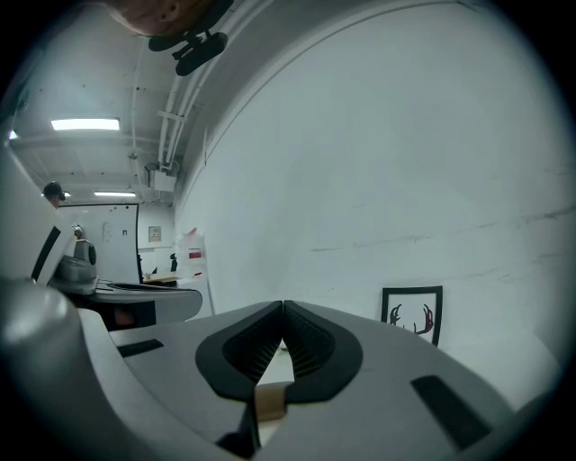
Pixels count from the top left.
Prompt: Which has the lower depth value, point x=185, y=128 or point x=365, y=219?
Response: Point x=365, y=219

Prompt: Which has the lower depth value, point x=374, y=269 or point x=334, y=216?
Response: Point x=374, y=269

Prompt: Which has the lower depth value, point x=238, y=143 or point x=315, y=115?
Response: Point x=315, y=115

